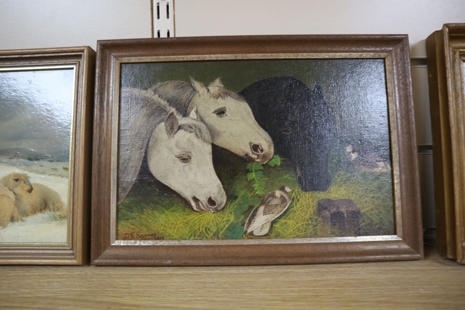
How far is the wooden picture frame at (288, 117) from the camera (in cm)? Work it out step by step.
Opposite edges: (92, 150), (416, 150)
Real span ≈ 32.8 cm
Apparent span = 416 - 92 = 324 px
Focal length ≈ 360 px
Depth = focal length × real span / apparent span = 360 × 32.8 / 324 = 36.4 cm
